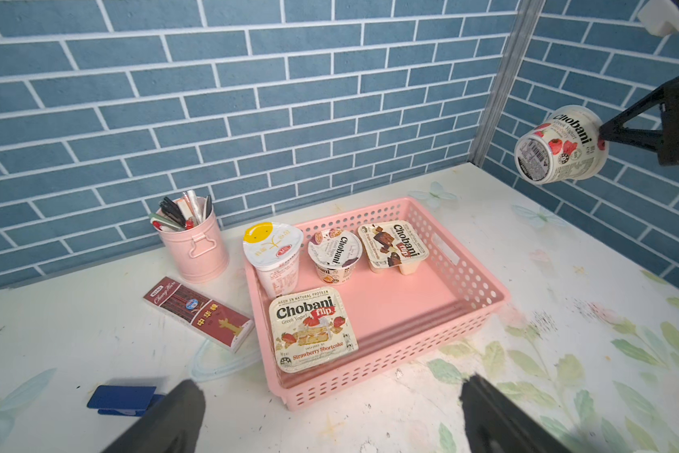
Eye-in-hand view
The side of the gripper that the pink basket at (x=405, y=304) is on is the right.
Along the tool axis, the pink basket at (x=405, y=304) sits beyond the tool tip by 290 millimeters.
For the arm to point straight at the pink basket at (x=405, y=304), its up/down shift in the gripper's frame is 227 millimeters down.
